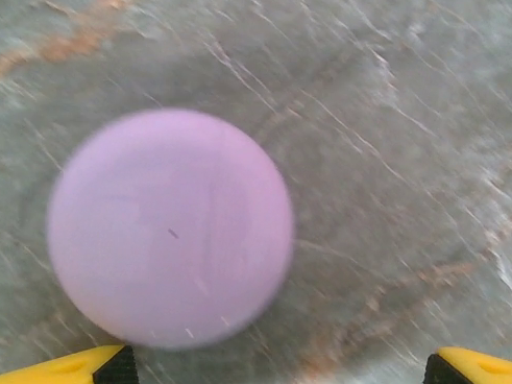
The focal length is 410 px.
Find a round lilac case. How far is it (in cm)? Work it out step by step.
Pixel: (170, 223)
Opposite edges: (47, 229), (292, 229)
Size in pixels = 292 - 47 = 245 px
True size ≈ 4.9 cm
Depth = focal length × true size / size in pixels = 410 × 4.9 / 245 = 8.2 cm
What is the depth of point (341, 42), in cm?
10.3
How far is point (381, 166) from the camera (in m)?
0.107
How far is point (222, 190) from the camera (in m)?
0.081
